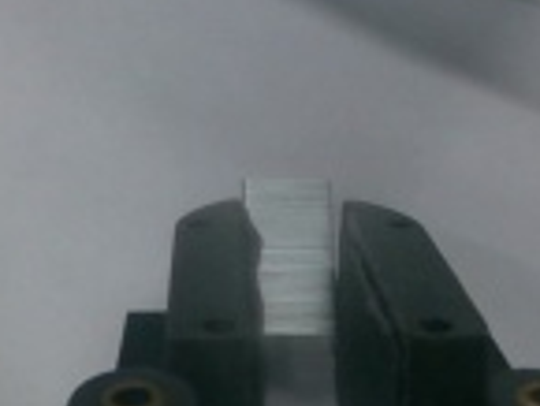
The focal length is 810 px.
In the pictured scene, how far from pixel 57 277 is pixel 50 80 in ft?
0.130

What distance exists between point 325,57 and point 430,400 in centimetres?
8.5

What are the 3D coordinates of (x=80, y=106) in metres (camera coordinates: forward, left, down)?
(0.140, 0.033, -0.017)

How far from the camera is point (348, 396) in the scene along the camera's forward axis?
89 mm

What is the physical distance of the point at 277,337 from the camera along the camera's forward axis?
89 mm

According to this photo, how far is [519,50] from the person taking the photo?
0.147m

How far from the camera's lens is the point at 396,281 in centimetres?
8.1

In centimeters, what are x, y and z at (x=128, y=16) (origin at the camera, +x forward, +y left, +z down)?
(15.1, 2.7, -3.5)

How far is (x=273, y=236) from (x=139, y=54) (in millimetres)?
64

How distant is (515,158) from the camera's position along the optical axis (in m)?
0.135

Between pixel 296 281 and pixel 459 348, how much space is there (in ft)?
0.079

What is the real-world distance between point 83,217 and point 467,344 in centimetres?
7.4

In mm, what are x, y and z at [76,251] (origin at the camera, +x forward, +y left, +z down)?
(125, 30, 8)

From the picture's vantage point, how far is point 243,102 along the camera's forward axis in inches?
5.53

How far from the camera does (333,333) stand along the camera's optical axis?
8.9cm

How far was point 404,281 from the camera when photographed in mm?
81

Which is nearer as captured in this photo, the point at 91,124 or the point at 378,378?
the point at 378,378

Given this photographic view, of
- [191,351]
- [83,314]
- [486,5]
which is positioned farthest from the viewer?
[486,5]

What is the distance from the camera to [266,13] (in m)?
0.152

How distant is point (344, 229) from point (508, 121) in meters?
0.057

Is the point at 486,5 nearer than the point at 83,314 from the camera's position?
No

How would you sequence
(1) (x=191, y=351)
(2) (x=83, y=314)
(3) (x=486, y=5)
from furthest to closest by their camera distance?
1. (3) (x=486, y=5)
2. (2) (x=83, y=314)
3. (1) (x=191, y=351)
